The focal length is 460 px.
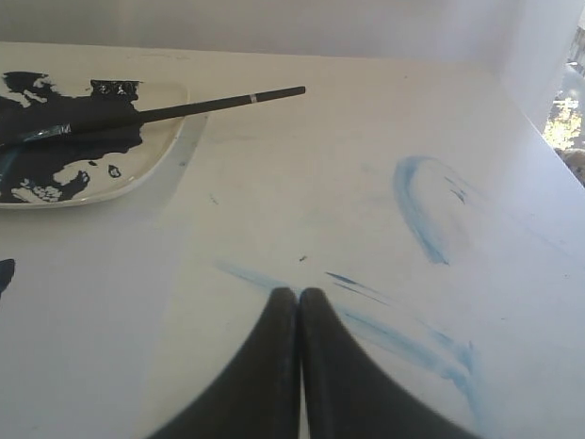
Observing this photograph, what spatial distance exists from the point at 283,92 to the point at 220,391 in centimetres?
44.4

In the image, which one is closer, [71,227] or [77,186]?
[71,227]

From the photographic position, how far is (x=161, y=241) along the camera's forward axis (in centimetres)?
35.8

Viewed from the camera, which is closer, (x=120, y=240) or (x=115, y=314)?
(x=115, y=314)

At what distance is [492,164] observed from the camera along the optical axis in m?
0.466

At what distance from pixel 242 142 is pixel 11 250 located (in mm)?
230

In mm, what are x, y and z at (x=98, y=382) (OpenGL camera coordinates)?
(-108, -91, -264)

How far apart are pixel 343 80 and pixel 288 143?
0.630 ft

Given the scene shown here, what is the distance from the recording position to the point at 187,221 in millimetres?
377

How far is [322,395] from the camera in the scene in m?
0.073

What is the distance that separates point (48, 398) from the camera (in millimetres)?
256

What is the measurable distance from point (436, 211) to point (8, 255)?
13.28 inches

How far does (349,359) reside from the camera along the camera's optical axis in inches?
3.30

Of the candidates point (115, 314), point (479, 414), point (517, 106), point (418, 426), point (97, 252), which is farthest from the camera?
point (517, 106)

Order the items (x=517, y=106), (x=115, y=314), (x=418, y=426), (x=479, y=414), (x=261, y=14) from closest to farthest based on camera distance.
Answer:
(x=418, y=426), (x=479, y=414), (x=115, y=314), (x=517, y=106), (x=261, y=14)

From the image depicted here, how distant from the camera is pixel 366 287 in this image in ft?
1.075

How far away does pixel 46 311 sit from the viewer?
0.302 meters

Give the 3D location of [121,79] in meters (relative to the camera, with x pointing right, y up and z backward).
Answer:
(-0.221, 0.182, -0.598)

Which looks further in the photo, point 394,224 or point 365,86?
point 365,86

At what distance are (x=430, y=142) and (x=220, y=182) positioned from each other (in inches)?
9.10

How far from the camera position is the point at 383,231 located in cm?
37.7

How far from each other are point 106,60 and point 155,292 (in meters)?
0.459

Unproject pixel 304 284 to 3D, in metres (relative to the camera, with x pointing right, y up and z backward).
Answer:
(0.009, -0.045, -0.329)
